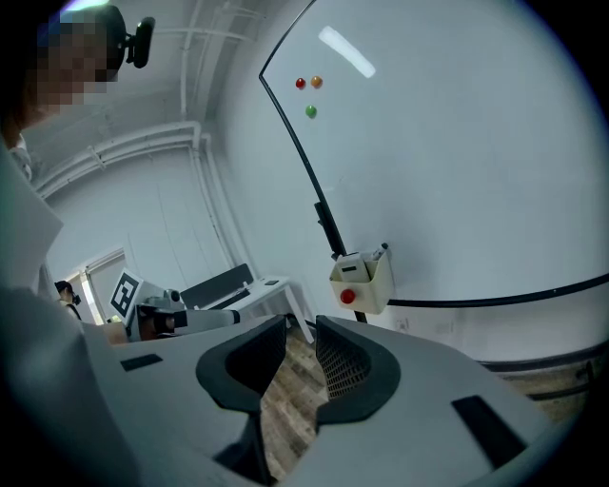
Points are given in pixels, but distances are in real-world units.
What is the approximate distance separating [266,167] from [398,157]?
116.7 cm

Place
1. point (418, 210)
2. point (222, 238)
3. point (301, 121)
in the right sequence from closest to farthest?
point (418, 210), point (301, 121), point (222, 238)

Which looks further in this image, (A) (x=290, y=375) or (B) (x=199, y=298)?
(B) (x=199, y=298)

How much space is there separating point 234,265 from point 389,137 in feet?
5.85

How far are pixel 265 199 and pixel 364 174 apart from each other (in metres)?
1.19

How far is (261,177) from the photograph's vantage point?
125.7 cm

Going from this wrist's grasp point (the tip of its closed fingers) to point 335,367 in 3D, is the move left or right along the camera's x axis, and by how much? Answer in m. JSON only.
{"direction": "right", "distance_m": 0.030}

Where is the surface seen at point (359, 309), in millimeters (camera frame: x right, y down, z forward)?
(127, 143, 290)

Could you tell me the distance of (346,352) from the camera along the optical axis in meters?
0.07

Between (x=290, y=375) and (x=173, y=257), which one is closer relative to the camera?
(x=290, y=375)

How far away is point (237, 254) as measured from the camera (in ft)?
5.47

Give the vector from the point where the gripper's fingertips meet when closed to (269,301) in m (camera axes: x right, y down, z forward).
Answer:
(-0.389, 0.641, 1.588)

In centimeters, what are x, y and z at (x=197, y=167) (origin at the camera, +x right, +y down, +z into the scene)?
(-136.7, -101.6, 151.0)

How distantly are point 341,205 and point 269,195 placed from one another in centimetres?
103.4

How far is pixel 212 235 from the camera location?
1543 mm

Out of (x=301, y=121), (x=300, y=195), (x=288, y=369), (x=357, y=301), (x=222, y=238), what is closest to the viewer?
(x=357, y=301)

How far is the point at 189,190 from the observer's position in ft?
4.77

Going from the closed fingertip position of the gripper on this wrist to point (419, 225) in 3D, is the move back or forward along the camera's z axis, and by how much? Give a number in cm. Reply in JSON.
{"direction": "forward", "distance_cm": 12.4}

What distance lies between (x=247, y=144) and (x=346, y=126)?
142.2 cm

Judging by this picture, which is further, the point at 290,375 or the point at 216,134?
the point at 216,134

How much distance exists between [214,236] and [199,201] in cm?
49.1

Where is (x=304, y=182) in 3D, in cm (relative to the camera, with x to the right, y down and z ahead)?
(1.5, -41.5, 90.1)

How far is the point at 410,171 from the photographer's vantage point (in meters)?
0.21

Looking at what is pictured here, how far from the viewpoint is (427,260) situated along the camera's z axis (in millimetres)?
235

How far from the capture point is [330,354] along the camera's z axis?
84mm

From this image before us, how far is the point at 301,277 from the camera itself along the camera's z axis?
1315mm

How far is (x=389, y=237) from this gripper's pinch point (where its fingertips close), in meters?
0.28
